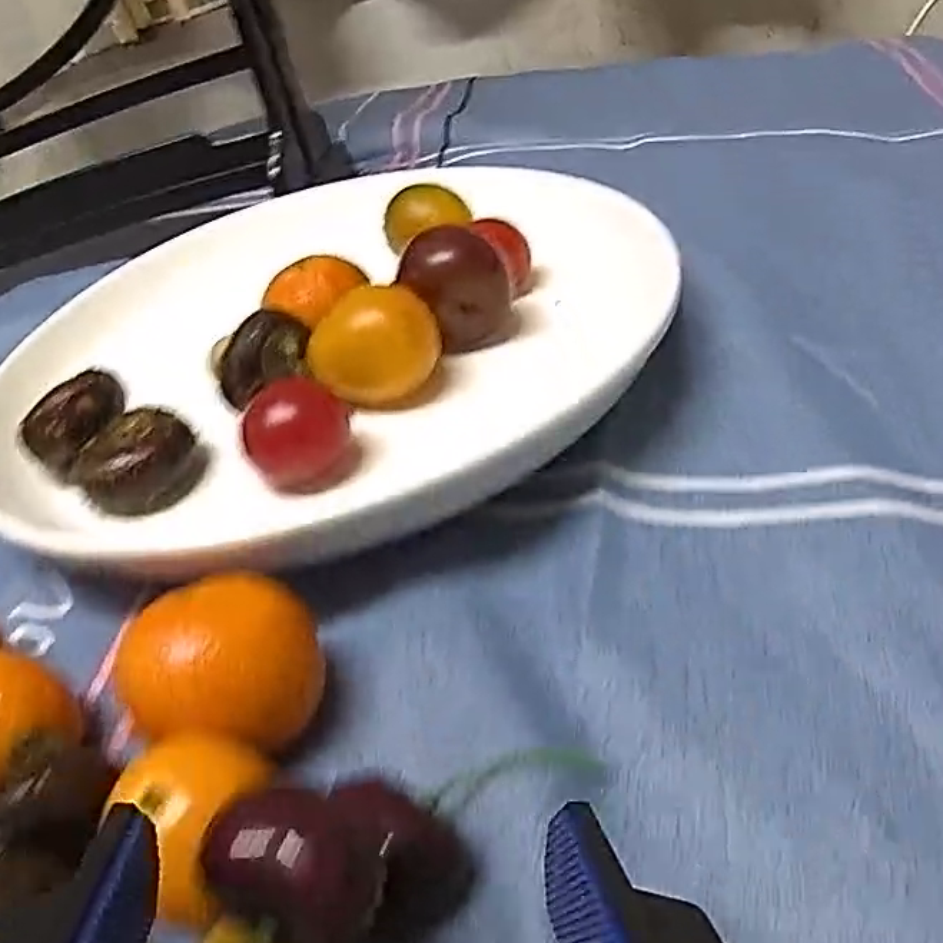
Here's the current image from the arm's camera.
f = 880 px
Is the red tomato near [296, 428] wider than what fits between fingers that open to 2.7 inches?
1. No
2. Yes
1.
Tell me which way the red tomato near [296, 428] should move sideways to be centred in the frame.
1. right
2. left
1.
